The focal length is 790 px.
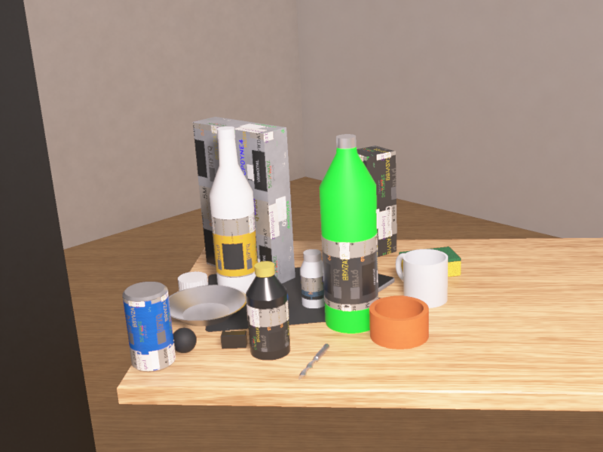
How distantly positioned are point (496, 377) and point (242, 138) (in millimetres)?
601

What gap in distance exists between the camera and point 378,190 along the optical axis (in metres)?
1.52

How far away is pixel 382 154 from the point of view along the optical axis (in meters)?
1.50

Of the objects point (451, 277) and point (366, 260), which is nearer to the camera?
point (366, 260)

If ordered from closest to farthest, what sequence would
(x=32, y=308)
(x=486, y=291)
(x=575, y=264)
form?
1. (x=486, y=291)
2. (x=575, y=264)
3. (x=32, y=308)

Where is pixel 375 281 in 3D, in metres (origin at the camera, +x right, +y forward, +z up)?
(0.118, 1.254, -0.088)

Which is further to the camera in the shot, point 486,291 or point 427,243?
point 427,243

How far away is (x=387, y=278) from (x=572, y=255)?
0.38 m

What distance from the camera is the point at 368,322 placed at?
126.1cm

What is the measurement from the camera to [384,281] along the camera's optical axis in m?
1.43

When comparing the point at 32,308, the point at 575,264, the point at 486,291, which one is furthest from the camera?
the point at 32,308

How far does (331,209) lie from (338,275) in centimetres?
10.7

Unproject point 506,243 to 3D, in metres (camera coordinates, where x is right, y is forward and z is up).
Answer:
(0.414, 1.599, -0.036)

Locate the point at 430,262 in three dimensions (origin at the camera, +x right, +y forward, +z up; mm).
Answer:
(225, 1383, -64)

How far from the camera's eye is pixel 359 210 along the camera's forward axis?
3.918 ft

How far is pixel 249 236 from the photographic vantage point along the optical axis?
1.39m

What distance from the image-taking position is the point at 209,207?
151.8 centimetres

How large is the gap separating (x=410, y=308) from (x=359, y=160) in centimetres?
25.5

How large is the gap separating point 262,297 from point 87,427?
3.050 ft

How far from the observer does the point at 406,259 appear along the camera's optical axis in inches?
53.72

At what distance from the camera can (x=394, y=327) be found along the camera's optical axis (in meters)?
1.19

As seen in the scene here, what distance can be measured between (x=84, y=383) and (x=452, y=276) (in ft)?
3.06
